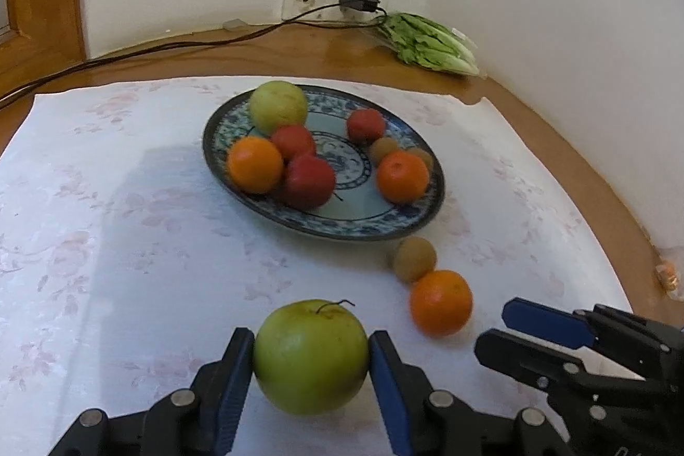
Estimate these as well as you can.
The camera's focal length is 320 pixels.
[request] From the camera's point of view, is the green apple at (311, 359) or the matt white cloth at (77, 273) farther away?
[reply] The matt white cloth
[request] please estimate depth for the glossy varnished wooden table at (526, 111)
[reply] 0.506m
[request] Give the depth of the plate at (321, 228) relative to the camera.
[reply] 0.179m
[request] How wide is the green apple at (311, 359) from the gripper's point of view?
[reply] 0.040m
